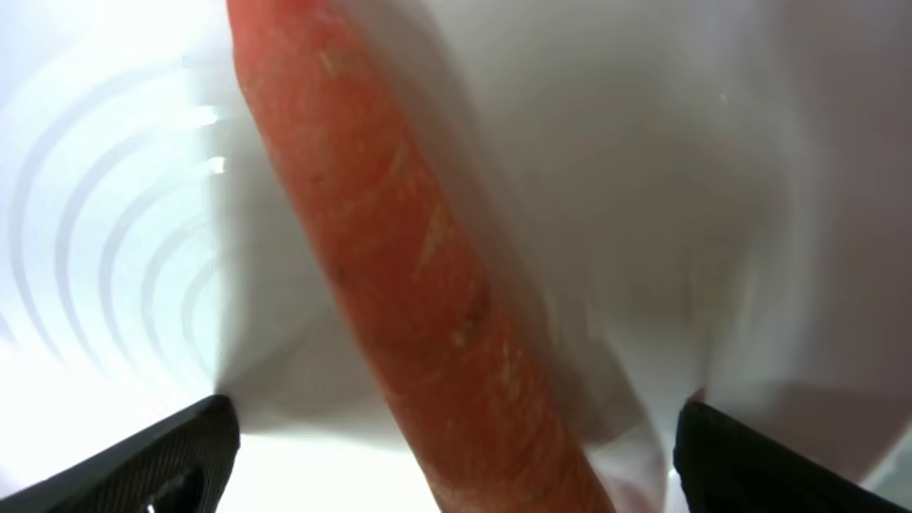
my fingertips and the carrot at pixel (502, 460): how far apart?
1.7 cm in a straight line.
